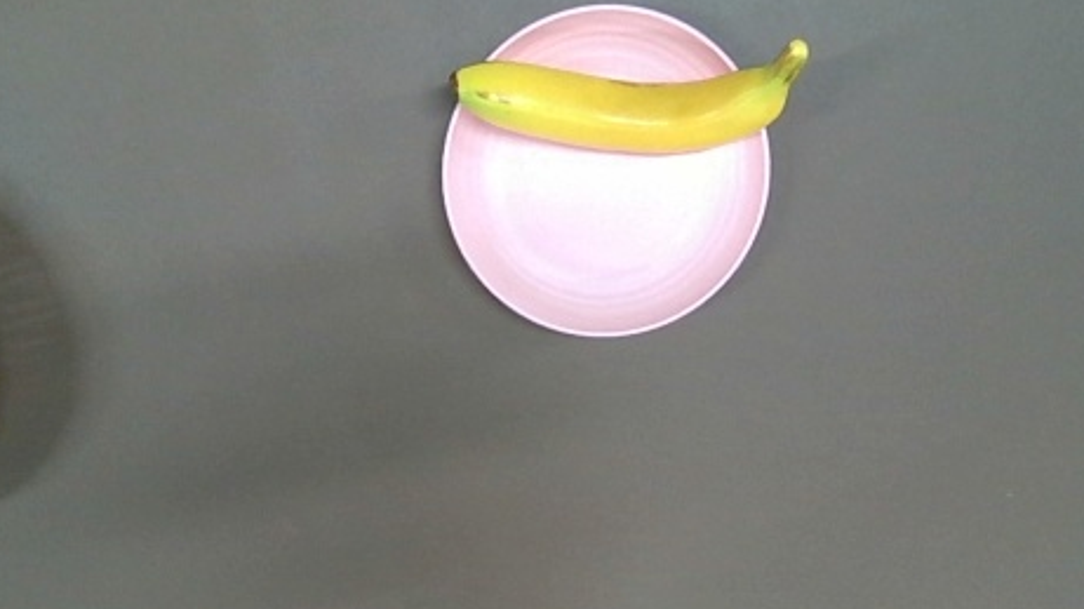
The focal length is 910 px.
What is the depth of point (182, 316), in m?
0.588
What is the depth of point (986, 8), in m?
0.547
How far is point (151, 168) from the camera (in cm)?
56.2
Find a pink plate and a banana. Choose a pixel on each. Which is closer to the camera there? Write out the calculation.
Pink plate: pixel (600, 245), depth ≈ 57.3 cm
Banana: pixel (549, 104), depth ≈ 51.0 cm
Depths: 51.0 < 57.3
Answer: banana
